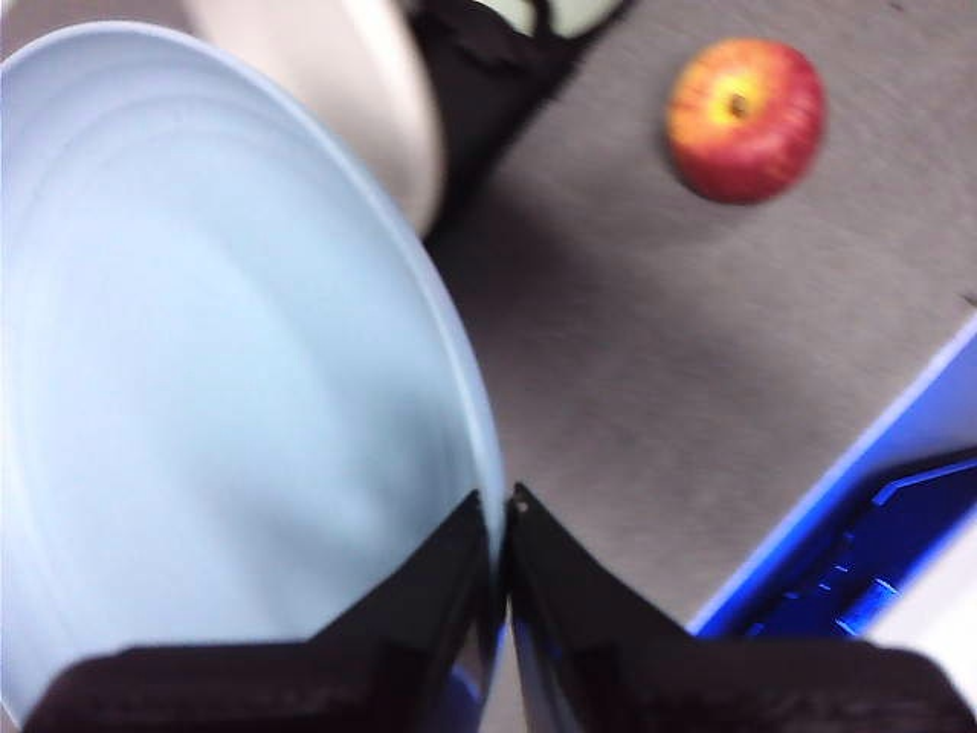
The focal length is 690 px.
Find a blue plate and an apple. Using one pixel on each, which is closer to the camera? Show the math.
Blue plate: pixel (246, 405), depth ≈ 17.6 cm
Apple: pixel (748, 100), depth ≈ 31.5 cm
Depths: 17.6 < 31.5
Closer to the camera: blue plate
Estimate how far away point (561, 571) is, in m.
0.096
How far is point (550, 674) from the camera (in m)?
0.085
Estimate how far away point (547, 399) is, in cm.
37.8
